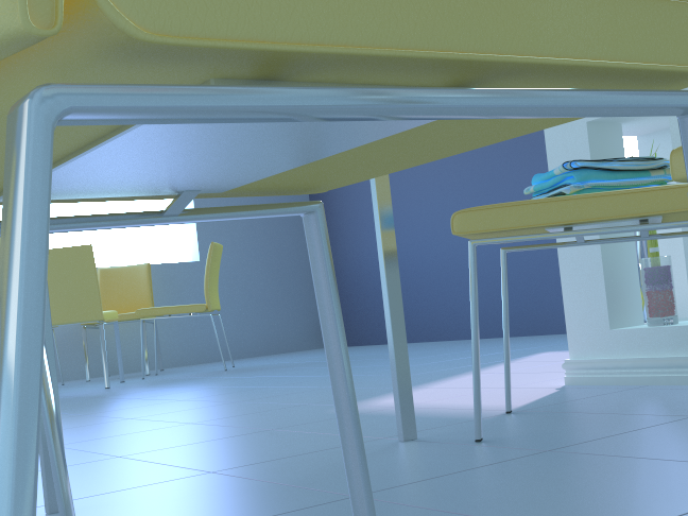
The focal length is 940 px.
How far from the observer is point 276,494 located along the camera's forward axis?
125 centimetres

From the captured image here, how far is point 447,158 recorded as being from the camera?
19.3 ft

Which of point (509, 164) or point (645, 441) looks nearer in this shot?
point (645, 441)

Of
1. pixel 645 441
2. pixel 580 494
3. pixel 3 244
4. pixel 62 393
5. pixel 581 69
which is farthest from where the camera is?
pixel 62 393

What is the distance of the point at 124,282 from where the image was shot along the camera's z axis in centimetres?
591

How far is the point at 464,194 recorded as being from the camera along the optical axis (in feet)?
18.9

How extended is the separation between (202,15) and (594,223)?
4.19ft

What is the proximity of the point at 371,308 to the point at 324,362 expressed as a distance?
180 centimetres

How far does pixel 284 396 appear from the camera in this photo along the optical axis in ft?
9.44

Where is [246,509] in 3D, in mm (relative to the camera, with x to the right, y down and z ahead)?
(-122, 315, 1163)

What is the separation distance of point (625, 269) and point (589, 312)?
136mm

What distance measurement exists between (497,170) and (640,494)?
4.61m

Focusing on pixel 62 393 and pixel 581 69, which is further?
pixel 62 393

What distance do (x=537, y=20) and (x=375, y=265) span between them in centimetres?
607

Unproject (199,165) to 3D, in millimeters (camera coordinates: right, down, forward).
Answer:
(-89, -57, 574)

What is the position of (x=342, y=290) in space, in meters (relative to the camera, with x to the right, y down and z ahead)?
(-0.01, 0.24, 6.83)

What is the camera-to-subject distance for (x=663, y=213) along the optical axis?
1475mm

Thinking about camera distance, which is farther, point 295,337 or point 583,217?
point 295,337

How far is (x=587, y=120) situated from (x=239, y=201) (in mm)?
4670

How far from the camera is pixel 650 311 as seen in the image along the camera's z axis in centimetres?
217

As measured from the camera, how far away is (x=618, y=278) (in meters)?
2.29

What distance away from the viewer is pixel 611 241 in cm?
182

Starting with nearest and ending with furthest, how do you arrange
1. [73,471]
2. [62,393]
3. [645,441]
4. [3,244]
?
[3,244]
[645,441]
[73,471]
[62,393]
